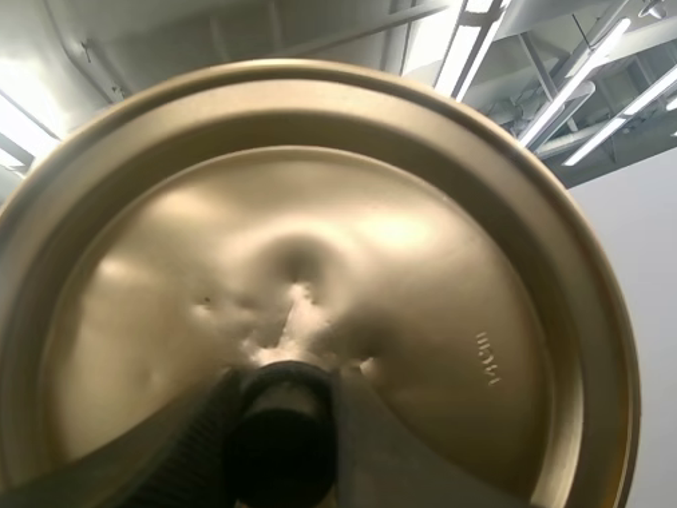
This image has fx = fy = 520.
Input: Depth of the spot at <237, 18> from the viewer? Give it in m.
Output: 1.97 m
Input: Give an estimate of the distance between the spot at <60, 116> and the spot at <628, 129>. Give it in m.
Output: 5.03 m
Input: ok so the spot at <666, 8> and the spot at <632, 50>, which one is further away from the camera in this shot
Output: the spot at <632, 50>
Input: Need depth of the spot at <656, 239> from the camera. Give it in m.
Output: 0.57 m
